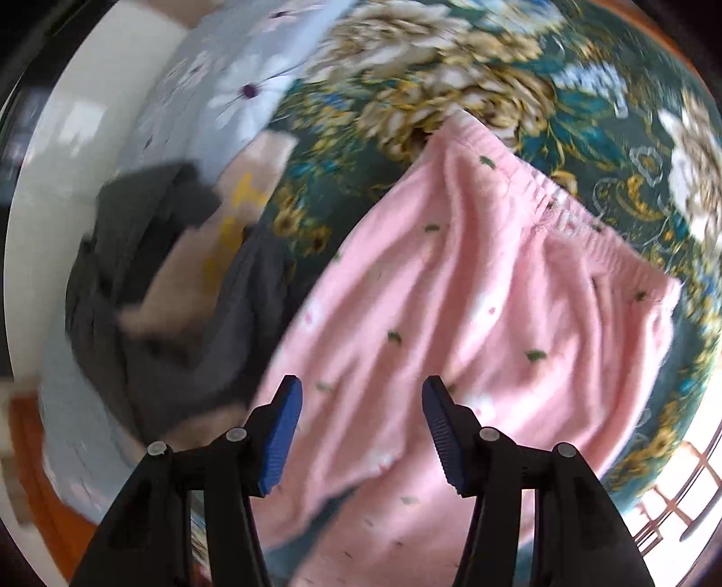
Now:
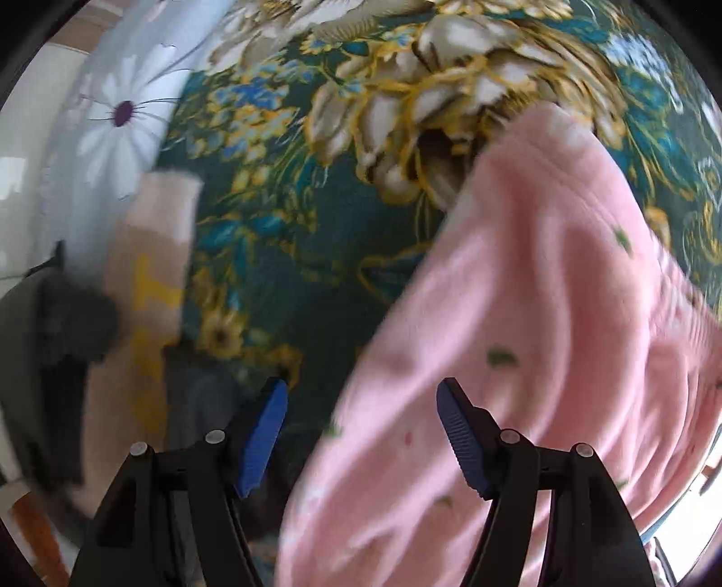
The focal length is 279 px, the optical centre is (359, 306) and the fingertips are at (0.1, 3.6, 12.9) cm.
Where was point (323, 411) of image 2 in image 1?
[334, 250]
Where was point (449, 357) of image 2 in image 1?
[405, 224]
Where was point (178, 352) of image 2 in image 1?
[255, 230]
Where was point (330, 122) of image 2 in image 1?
[371, 121]
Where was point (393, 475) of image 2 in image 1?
[366, 300]
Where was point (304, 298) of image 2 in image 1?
[340, 202]
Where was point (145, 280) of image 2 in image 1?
[245, 189]
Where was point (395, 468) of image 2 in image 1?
[369, 294]
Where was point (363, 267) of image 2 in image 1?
[373, 188]
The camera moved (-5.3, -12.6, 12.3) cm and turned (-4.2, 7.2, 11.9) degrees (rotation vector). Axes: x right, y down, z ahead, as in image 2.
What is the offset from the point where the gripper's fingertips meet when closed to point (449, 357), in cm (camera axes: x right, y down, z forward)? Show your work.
Same point in image 1: (405, 224)
Lens distortion: small
Without the rotation = (405, 224) rotated by (4.2, -7.2, -11.9) degrees = (350, 198)
Shift in y = 198 - 357 = -159 px
Pixels from centre = 198 - 306 = -108 px
Depth = (focal length * move down - pixels from centre * move ahead) / shift = (279 * (-12.6) - (-108) * 12.3) / (-159) = (-3515.4 - (-1328.4)) / (-159) = -2187 / (-159) = 13.8 cm
Right of the camera: about 4.7 cm
Down from the camera: about 2.7 cm
Offset = (right, down, depth) - fingertips = (4.7, 2.7, 13.8) - (0.1, 3.6, 12.9) = (4.6, -0.9, 0.9) cm
If I closed now, would that point be between the fingertips? maybe
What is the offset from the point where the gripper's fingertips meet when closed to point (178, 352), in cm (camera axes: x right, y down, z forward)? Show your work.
Same point in image 1: (255, 230)
Lens distortion: too large to triangulate
Depth: about 18.3 cm
Right of the camera: about -14.2 cm
Down from the camera: about 3.6 cm
Offset = (right, down, depth) - fingertips = (-14.2, 3.6, 18.3) - (0.1, 3.6, 12.9) = (-14.3, 0.0, 5.4) cm
If I closed now, would that point be between the fingertips? no
